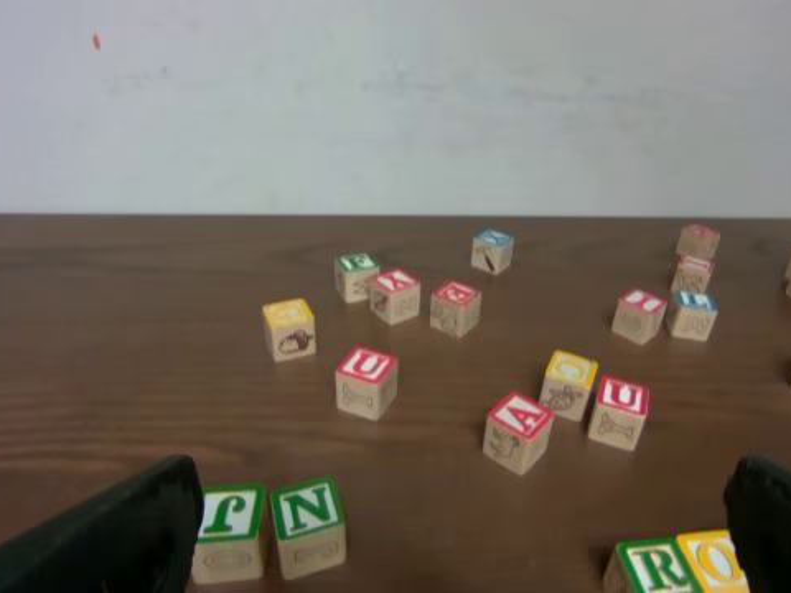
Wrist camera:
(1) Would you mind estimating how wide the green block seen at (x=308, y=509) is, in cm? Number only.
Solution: 2.9
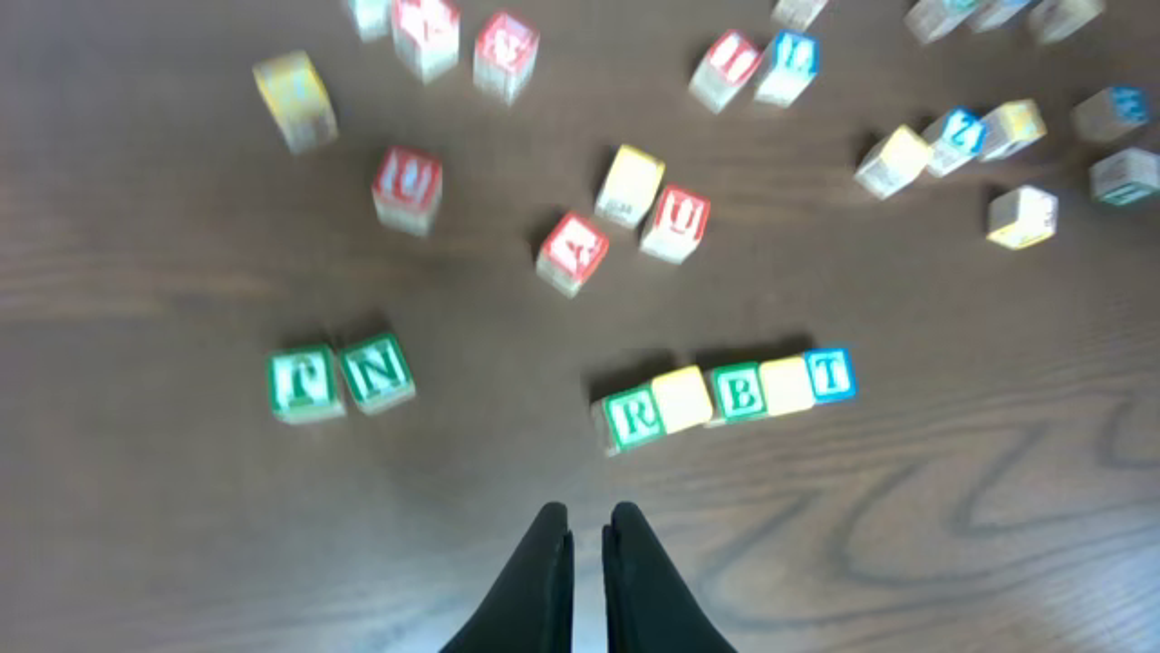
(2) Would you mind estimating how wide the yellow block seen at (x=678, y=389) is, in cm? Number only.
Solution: 3.1
